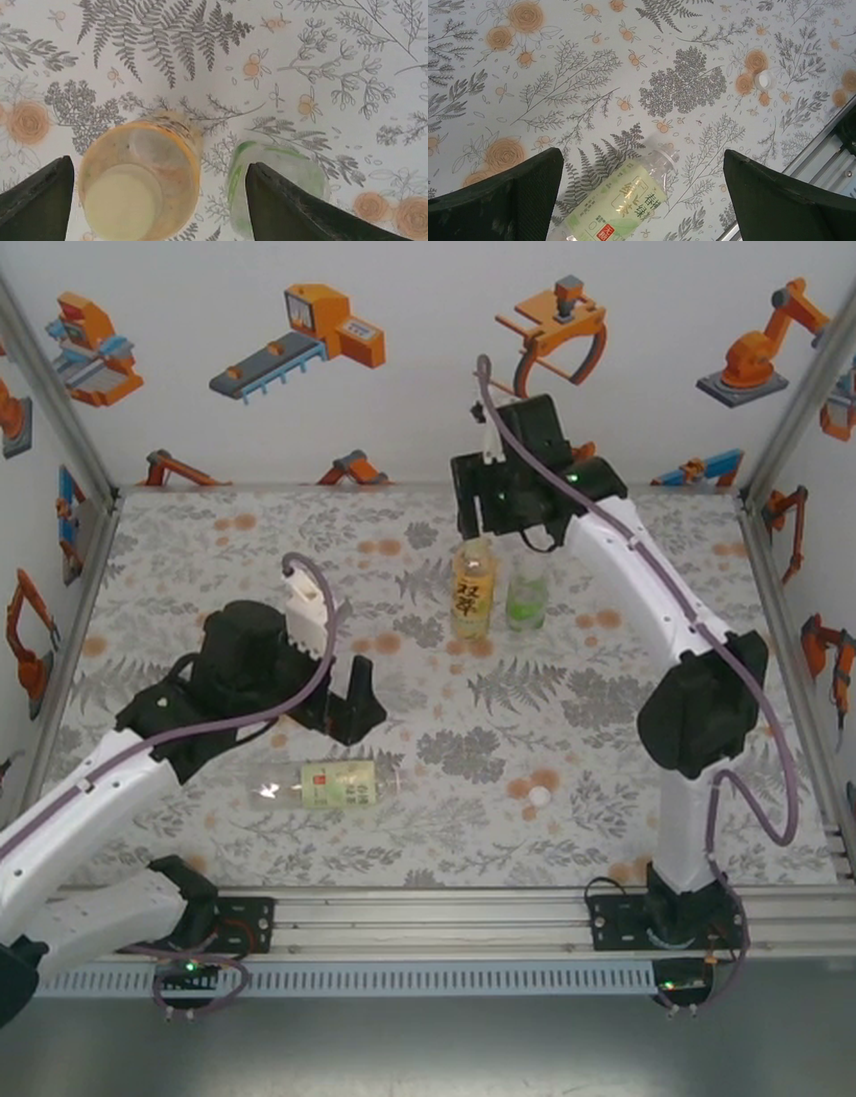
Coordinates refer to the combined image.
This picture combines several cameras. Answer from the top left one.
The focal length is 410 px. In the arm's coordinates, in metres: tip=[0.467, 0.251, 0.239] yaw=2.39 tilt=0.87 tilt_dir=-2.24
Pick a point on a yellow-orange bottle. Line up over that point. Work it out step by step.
Yellow-orange bottle: pixel (138, 185)
Going straight down, the gripper lands at: (169, 157)
Offset right in the image: about -0.009 m
Offset up in the image: about -0.009 m
Image right, in the arm's axes = (cos(yaw), sin(yaw)) = (cos(2.39), sin(2.39)) = (-0.731, 0.683)
Image up, in the arm's axes = (-sin(yaw), cos(yaw)) = (-0.683, -0.731)
Move = offset right * image right + offset up * image up = -0.009 * (-0.731, 0.683) + (-0.009) * (-0.683, -0.731) = (0.013, 0.000) m
New position = tip + move = (0.467, 0.251) + (0.013, 0.000) = (0.480, 0.251) m
Distance to move = sqrt(0.013^2 + 0.000^2) = 0.013 m
Lined up before the move (within 0.02 m)? 0.013 < 0.02, so yes
